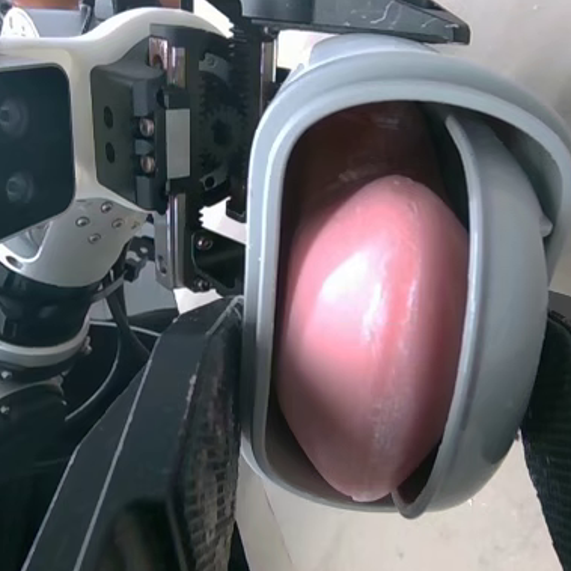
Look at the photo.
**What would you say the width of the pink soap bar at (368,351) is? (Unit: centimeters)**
About 2.1 centimeters across.

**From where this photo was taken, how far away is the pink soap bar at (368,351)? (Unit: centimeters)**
About 6.6 centimeters from the camera.

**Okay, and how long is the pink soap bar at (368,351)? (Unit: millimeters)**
Looks like 40 millimeters.

